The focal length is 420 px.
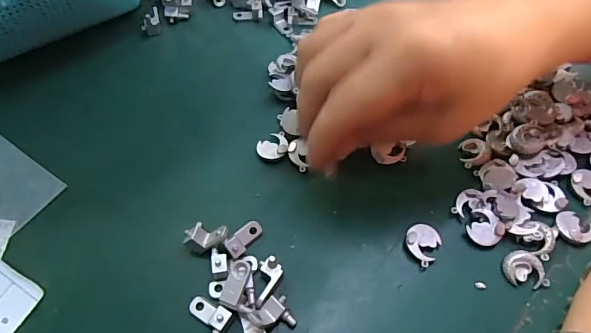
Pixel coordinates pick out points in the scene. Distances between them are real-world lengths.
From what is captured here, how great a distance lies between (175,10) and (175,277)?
0.21 metres

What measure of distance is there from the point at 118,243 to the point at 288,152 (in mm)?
109

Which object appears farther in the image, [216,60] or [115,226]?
[216,60]

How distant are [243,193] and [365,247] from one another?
0.08 meters

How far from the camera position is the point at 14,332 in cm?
20.7

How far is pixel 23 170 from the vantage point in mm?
257

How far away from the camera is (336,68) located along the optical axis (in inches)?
7.76

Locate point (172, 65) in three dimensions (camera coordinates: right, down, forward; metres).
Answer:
(-0.088, -0.073, 0.306)

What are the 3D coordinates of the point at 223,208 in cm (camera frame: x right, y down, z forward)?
(-4.1, 2.4, 24.5)

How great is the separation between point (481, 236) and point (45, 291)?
0.758ft

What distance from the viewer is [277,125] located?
27.8 centimetres

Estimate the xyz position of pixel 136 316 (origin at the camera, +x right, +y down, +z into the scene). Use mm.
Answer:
(-79, 74, 212)

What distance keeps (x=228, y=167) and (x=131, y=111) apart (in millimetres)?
79

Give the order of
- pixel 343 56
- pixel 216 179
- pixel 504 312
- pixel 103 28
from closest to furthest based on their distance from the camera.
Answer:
pixel 343 56, pixel 504 312, pixel 216 179, pixel 103 28

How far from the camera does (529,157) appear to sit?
257 mm

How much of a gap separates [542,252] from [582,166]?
70mm

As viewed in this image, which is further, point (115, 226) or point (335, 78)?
point (115, 226)

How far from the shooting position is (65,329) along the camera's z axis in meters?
0.21

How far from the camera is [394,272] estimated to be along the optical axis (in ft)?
0.75

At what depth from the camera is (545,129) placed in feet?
0.88

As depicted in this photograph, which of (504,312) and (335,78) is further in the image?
(504,312)

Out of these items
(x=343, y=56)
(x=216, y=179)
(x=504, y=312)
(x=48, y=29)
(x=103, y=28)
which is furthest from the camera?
(x=103, y=28)

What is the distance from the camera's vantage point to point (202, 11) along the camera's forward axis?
339 millimetres
